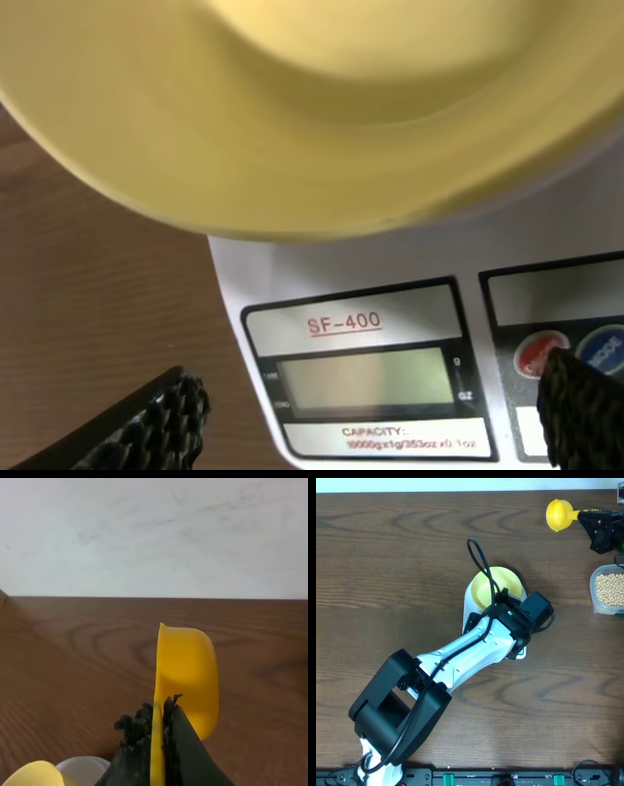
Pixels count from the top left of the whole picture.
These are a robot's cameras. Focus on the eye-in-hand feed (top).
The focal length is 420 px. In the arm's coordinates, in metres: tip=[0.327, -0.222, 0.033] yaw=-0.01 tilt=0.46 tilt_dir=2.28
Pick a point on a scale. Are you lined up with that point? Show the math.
Scale: at (338, 267)
Going straight down, the gripper lands at: (392, 350)
Gap right in the image ≈ -0.015 m
Gap up in the image ≈ 0.023 m
Image right, in the arm's axes = (cos(yaw), sin(yaw)) = (cos(-0.01), sin(-0.01)) = (1.000, -0.010)
Image up, in the arm's axes = (-sin(yaw), cos(yaw)) = (0.010, 1.000)
Move = gap right × image right + gap up × image up = -0.015 × (1.000, -0.010) + 0.023 × (0.010, 1.000) = (-0.015, 0.023) m
New position = tip + move = (0.327, -0.222) + (-0.015, 0.023) = (0.312, -0.199) m
Distance to move = √((-0.015)² + 0.023²) = 0.027 m
Lined up (within 0.02 m)? 0.027 ≥ 0.02, so no
